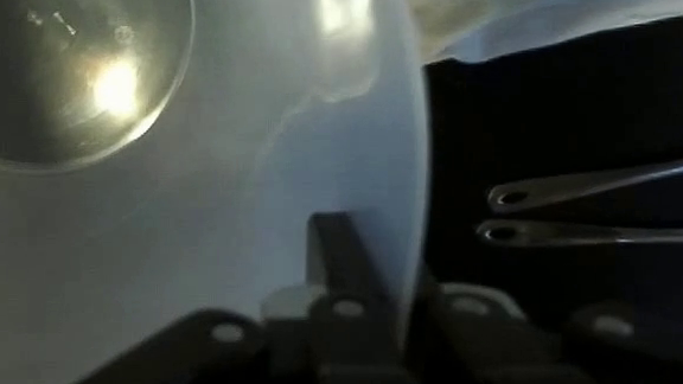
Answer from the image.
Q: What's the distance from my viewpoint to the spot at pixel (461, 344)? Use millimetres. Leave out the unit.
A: 123
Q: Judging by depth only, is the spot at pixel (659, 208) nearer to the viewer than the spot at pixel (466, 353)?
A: No
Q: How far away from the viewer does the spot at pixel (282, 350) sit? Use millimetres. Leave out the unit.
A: 125
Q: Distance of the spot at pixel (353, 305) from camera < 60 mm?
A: No
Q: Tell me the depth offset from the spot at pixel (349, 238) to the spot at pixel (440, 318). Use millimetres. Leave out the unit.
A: -27
